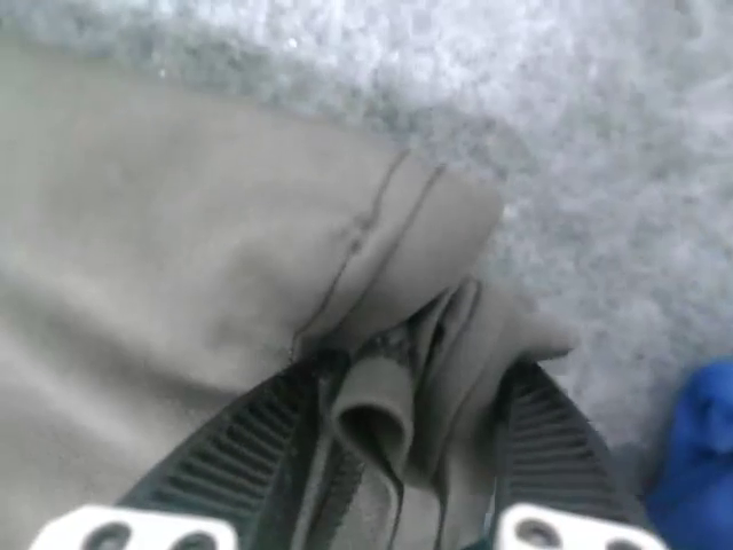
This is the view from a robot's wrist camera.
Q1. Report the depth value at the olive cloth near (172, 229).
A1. around 10.5 centimeters

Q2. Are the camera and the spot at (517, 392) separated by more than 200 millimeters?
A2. no

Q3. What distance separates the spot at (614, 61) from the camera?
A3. around 9.5 centimeters

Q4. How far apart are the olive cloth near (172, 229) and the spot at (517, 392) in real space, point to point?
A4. around 7.8 centimeters

